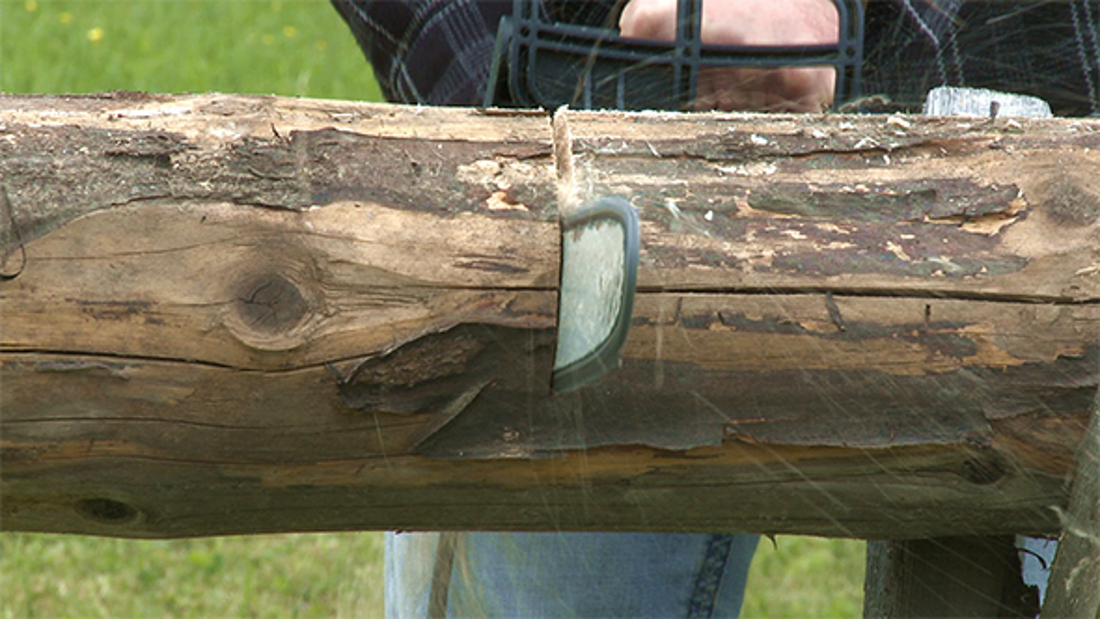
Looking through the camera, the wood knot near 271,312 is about 903 mm away.
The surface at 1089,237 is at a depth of 948 mm.
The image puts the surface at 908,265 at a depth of 932 mm.
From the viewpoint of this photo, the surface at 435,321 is 911 mm away.
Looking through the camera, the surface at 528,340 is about 915 mm away.
